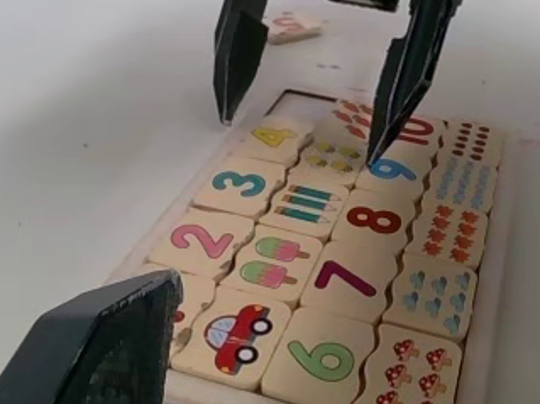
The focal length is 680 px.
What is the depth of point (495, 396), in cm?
20.7
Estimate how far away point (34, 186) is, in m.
0.268
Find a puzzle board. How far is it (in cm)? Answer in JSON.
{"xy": [341, 338], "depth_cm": 21.5}
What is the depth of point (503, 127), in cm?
34.2
